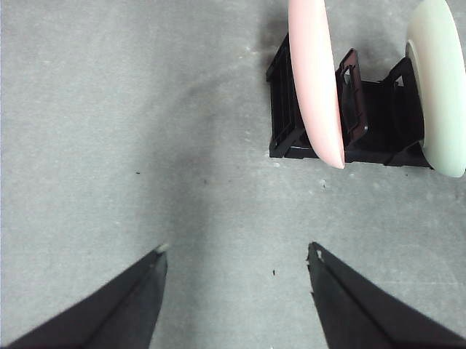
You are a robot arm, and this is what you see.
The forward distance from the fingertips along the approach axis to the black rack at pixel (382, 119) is 32.7 centimetres.
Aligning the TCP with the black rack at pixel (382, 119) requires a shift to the right.
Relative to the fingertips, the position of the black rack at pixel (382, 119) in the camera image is higher.
